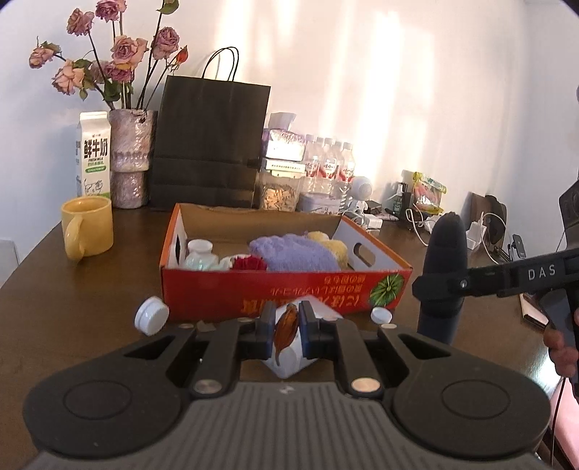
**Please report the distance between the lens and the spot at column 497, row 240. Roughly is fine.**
The depth is 112 centimetres.

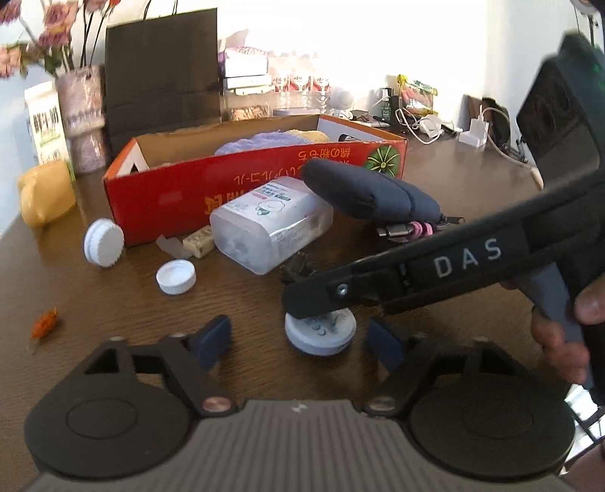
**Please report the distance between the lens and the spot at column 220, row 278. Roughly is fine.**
The depth is 21 centimetres.

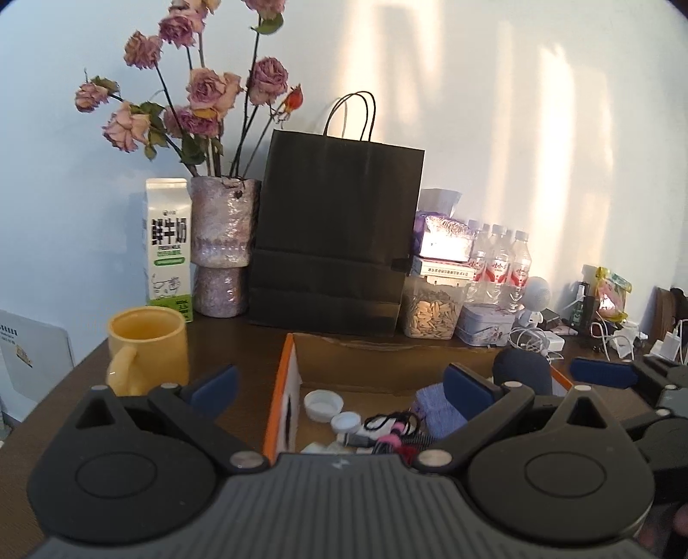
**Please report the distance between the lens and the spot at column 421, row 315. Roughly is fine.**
The depth is 56 centimetres.

